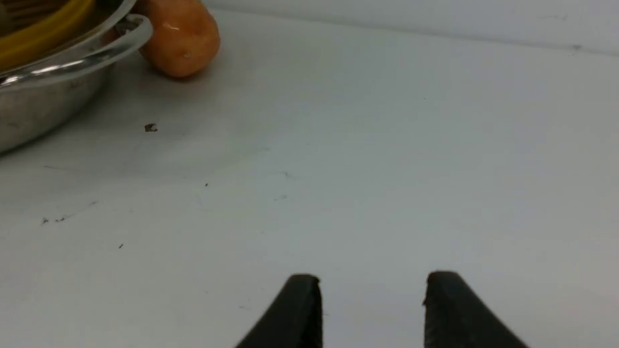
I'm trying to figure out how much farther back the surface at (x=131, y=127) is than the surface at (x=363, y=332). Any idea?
around 12.7cm

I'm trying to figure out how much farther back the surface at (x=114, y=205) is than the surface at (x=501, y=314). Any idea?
around 5.5cm

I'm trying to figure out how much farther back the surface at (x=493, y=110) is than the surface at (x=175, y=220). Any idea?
around 10.6cm

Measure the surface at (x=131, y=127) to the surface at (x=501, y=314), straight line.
around 26.9cm

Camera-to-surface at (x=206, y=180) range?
around 38.3cm

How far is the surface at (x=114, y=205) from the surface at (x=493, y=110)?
around 28.1cm

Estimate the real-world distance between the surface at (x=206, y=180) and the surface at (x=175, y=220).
around 3.8cm

